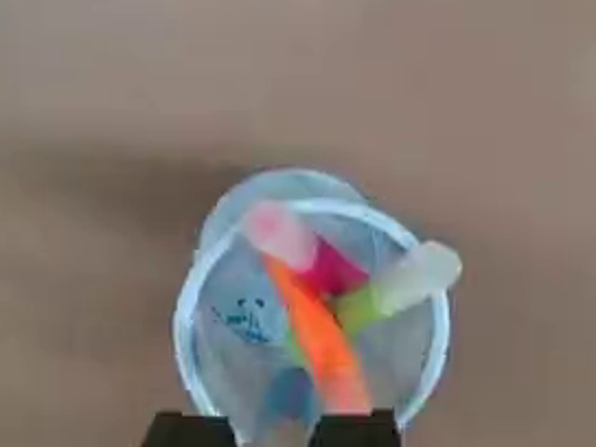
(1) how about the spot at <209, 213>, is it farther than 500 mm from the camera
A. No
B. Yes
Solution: A
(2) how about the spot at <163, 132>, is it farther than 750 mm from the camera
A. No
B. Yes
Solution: A
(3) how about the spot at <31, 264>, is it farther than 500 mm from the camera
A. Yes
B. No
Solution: B
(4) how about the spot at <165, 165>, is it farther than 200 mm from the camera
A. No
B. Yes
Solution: B
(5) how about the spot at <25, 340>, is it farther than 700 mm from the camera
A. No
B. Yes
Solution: A
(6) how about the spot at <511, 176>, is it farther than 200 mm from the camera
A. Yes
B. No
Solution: A
